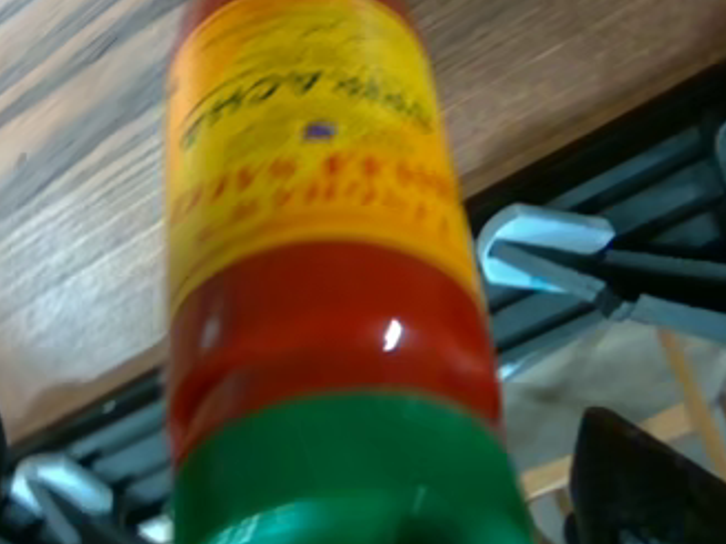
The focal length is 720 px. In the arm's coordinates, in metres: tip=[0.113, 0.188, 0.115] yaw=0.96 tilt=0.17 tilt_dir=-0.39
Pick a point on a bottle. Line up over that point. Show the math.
Bottle: at (346, 478)
Going straight down, the gripper lands at: (273, 41)
Offset right in the picture ≈ 0.006 m
Offset up in the picture ≈ 0.020 m (as if seen from straight overhead; perspective puts the point's pixel below the landing spot)
Picture right, in the arm's axes = (cos(yaw), sin(yaw)) = (cos(0.96), sin(0.96)) = (0.574, 0.819)
Picture up, in the arm's axes = (-sin(yaw), cos(yaw)) = (-0.819, 0.574)
Move = offset right * picture right + offset up * picture up = 0.006 * (0.574, 0.819) + 0.020 * (-0.819, 0.574) = (-0.013, 0.016) m
Target = tip + move = (0.113, 0.188) + (-0.013, 0.016) = (0.100, 0.204) m
Distance to move = sqrt((-0.013)^2 + 0.016^2) = 0.021 m
Lined up already (within 0.02 m)? 0.021 >= 0.02, so no
